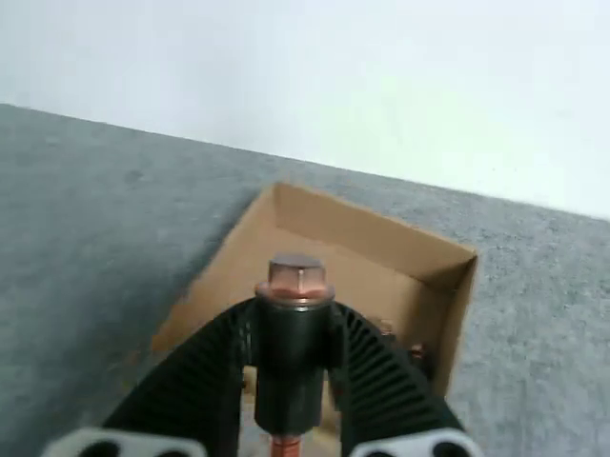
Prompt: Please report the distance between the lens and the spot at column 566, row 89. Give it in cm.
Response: 30.8 cm

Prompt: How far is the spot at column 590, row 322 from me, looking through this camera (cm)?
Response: 31.3 cm

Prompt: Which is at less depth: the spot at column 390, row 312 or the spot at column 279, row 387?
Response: the spot at column 279, row 387

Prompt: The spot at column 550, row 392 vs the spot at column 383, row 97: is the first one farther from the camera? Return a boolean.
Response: false

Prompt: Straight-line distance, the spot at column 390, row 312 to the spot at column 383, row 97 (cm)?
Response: 16.8 cm

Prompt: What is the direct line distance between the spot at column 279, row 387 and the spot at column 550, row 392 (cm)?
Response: 23.7 cm

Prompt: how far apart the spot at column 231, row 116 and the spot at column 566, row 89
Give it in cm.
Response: 26.7 cm

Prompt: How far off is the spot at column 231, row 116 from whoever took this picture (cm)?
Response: 38.5 cm

